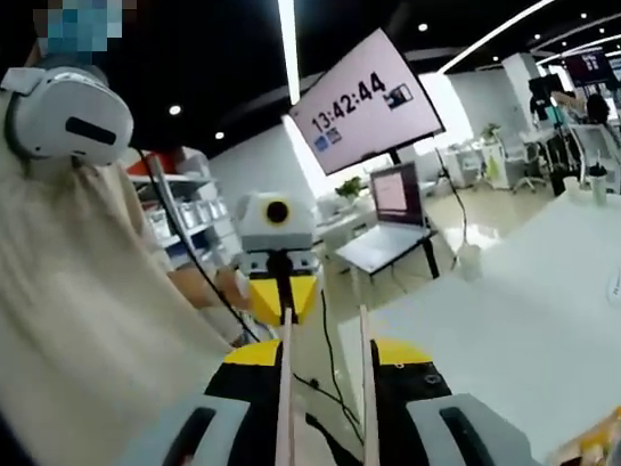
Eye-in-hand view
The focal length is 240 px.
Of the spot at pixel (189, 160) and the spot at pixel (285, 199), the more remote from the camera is the spot at pixel (189, 160).
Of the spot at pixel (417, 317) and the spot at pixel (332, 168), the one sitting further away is the spot at pixel (332, 168).
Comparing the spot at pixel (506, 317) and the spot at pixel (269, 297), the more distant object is the spot at pixel (506, 317).
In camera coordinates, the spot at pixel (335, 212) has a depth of 2636 mm.
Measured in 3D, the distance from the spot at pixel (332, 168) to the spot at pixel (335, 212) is 1650 mm.
